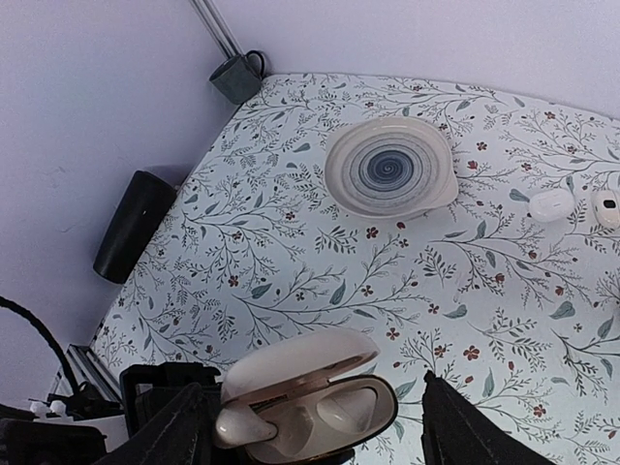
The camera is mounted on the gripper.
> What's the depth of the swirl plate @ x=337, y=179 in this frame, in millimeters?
474mm or so.
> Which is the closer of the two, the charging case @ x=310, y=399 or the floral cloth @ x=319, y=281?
That's the charging case.
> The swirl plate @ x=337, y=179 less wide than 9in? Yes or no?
yes
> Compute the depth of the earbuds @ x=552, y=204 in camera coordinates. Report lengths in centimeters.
Roughly 32.9cm from the viewpoint.
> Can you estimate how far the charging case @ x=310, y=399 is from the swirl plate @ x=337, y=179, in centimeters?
Estimated: 40.1cm.
